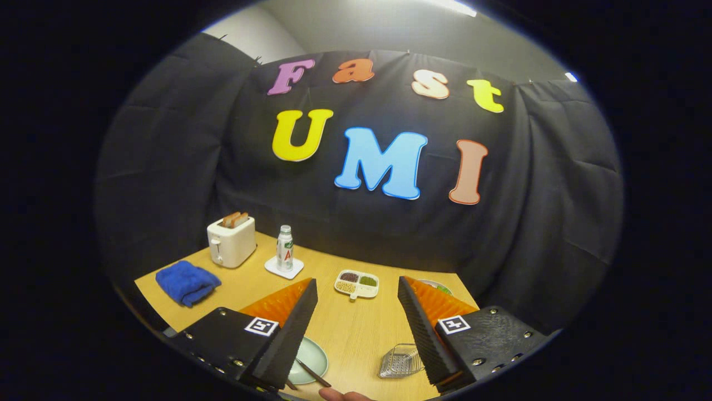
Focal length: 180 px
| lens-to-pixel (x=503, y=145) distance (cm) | 56.6 |
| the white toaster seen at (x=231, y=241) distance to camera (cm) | 50.8 |
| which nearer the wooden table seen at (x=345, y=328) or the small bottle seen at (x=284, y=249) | wooden table |
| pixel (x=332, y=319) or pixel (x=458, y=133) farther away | pixel (x=458, y=133) |
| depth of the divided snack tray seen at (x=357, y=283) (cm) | 59.3 |
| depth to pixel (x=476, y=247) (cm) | 68.1 |
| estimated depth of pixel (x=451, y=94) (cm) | 57.0 |
